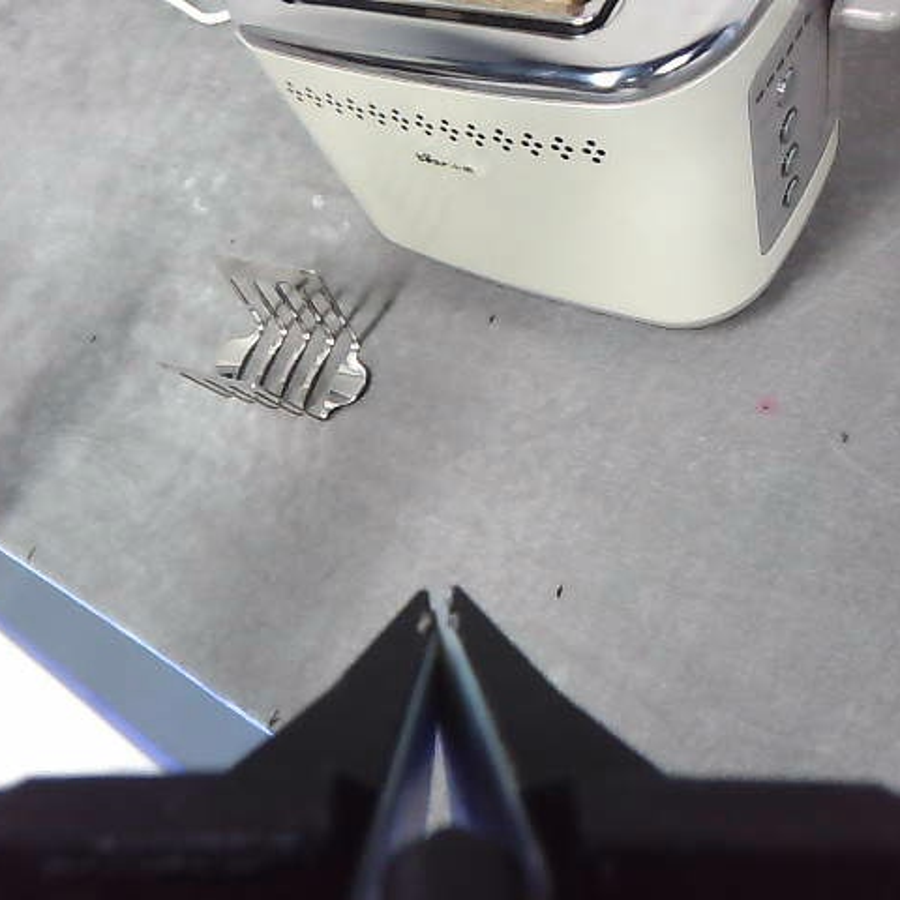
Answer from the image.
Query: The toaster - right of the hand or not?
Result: Yes.
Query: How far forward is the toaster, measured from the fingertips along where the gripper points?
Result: Roughly 23.2 cm.
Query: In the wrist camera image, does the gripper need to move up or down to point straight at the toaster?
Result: Up.
